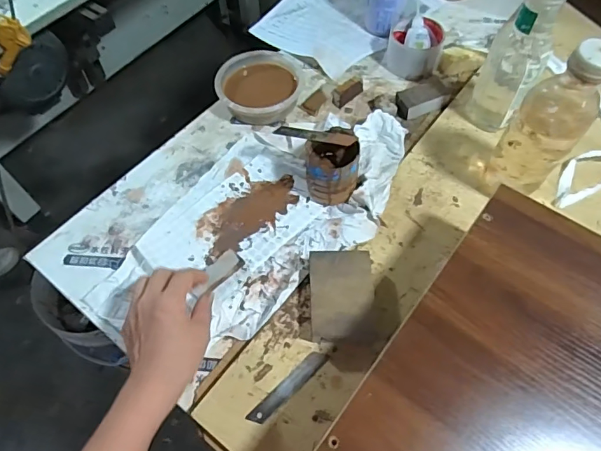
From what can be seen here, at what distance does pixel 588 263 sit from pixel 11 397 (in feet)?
4.733

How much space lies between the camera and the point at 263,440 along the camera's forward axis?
448mm

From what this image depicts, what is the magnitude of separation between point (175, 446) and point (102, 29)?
3.381 ft

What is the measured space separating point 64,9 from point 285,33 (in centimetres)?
41.7

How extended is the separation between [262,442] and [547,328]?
28.0 cm

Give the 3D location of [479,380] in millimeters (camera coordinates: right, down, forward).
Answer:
(144, 125, 373)

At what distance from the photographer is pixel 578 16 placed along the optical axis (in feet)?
2.428

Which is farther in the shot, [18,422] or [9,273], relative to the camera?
[9,273]

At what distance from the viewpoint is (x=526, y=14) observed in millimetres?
528

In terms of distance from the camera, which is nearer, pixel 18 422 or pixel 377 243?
pixel 377 243

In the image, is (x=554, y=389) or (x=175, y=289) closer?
(x=554, y=389)

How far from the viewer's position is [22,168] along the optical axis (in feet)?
5.541

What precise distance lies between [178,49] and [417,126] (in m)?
1.409

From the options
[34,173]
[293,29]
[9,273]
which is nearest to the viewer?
[293,29]

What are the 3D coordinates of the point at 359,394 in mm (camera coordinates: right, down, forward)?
(47, 135, 367)

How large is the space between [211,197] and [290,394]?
0.899 ft

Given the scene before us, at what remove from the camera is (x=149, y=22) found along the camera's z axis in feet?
5.046

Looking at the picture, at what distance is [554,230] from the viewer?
0.447 metres

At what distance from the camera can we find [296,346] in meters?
0.496

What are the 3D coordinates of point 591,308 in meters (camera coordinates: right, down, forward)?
(0.252, 0.072, 0.402)

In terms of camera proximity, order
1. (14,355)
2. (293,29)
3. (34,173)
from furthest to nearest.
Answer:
(34,173)
(14,355)
(293,29)

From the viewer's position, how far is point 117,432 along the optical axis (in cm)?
38.0

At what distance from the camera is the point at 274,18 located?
0.814 metres
